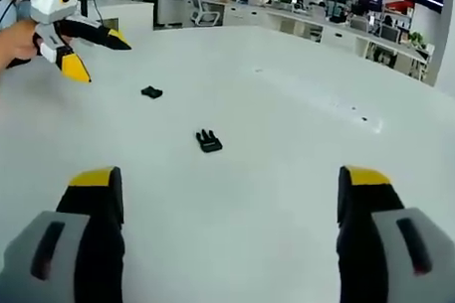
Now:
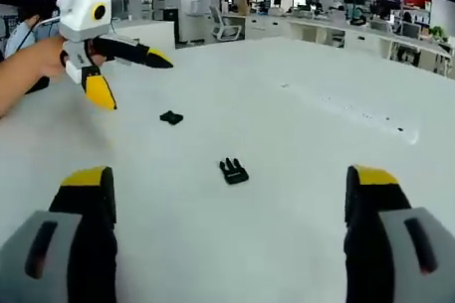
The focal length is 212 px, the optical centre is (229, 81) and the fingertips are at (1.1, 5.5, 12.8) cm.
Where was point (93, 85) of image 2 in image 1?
[68, 63]
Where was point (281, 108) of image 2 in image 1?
[254, 91]
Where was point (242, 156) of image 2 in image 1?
[216, 128]
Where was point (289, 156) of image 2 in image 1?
[260, 133]
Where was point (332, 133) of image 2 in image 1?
[302, 118]
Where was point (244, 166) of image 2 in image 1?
[218, 137]
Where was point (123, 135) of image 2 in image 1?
[103, 108]
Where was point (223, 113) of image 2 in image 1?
[200, 91]
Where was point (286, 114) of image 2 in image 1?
[259, 97]
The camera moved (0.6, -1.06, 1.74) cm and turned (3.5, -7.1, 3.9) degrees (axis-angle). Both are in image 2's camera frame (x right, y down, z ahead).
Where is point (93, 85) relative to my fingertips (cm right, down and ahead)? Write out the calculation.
In image 1: (68, 63)
Lens distortion: too large to triangulate
Depth by eye ≈ 23.8 cm
Right of the camera ≈ -18.0 cm
Down from the camera ≈ 0.6 cm
Offset = (right, down, depth) - fingertips = (-18.0, 0.6, 23.8) - (1.1, 5.5, 12.8) = (-19.1, -4.9, 11.0) cm
Would closing now pinch that exact spot? no
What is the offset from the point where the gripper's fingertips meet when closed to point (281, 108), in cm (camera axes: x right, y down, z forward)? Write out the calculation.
In image 1: (254, 91)
Lens distortion: small
Without the rotation = (254, 91) rotated by (-3.5, 7.1, -3.9) degrees = (282, 102)
Shift in y = 102 - 108 = -6 px, too small to triangulate
Depth by eye ≈ 34.8 cm
Right of the camera ≈ 8.8 cm
Down from the camera ≈ 4.6 cm
Offset = (right, down, depth) - fingertips = (8.8, 4.6, 34.8) - (1.1, 5.5, 12.8) = (7.7, -0.9, 22.0) cm
Would closing now pinch that exact spot? no
